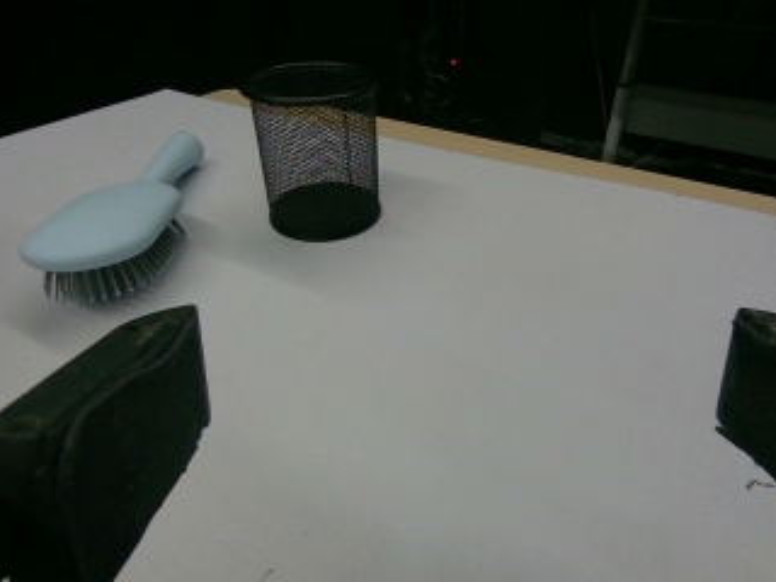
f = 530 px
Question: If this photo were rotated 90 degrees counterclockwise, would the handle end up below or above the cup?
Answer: below

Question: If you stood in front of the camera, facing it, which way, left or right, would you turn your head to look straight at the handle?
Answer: right

